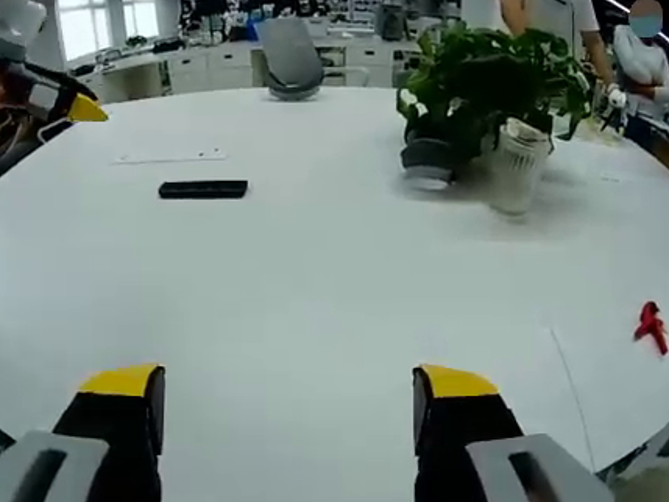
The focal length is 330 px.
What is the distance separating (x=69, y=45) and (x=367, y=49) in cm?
415.7

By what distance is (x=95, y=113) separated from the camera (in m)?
0.262

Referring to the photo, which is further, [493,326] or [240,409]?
[493,326]

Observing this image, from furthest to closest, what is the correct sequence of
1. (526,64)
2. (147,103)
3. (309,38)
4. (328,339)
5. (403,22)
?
(403,22)
(309,38)
(147,103)
(526,64)
(328,339)

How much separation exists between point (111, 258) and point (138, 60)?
3.222 metres

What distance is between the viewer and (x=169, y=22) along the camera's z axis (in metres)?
4.238

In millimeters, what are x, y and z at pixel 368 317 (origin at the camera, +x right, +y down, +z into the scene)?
(35, 66, 324)

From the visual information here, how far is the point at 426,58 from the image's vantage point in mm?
528

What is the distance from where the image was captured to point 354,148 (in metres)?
0.631

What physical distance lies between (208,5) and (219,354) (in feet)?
18.173

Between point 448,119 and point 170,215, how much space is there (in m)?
0.470

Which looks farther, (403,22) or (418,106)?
(403,22)

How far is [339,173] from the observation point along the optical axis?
548mm

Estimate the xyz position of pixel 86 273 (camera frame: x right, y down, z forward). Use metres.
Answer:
(-0.318, 0.037, 0.339)

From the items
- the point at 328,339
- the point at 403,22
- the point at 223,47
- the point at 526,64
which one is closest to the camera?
the point at 328,339

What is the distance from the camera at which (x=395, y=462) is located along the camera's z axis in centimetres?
21.4

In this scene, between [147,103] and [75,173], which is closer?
[75,173]

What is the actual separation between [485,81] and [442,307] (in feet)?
1.216

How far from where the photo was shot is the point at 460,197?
19.76 inches

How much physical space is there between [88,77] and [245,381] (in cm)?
343.0

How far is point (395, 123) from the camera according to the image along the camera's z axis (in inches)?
29.77

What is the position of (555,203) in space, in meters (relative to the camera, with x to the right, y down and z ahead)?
(0.413, -0.075, 0.504)

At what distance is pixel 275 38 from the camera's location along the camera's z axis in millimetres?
1358
